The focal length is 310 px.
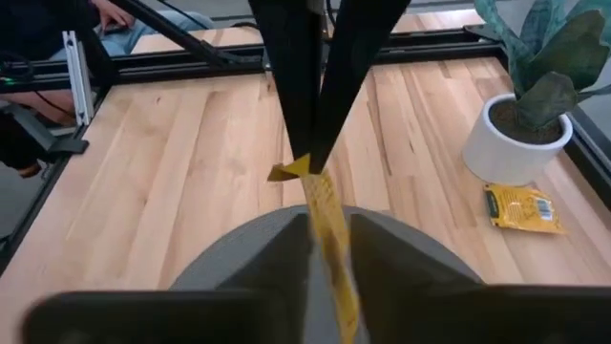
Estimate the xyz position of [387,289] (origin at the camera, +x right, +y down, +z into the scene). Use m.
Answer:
(0.020, 0.028, 0.073)

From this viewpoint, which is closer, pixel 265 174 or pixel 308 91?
pixel 308 91

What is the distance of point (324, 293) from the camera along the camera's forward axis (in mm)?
324

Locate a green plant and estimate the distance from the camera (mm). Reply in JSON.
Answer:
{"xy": [520, 134], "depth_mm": 352}

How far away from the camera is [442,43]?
580 millimetres

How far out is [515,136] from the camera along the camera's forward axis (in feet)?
1.156

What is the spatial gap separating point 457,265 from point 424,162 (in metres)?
0.145

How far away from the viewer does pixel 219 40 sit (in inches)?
25.88

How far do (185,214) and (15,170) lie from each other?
0.292 metres

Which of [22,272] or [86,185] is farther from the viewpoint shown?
[86,185]

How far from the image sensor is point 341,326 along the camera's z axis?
10.3 cm

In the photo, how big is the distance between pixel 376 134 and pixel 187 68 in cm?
37.1

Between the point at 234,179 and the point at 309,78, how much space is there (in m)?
0.352

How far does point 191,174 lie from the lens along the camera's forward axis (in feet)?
1.440

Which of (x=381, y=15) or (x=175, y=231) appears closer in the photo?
(x=381, y=15)

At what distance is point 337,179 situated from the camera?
1.363ft

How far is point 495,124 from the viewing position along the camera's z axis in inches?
14.36

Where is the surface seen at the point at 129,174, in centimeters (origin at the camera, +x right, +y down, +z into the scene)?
(-25.3, 0.1, 44.7)
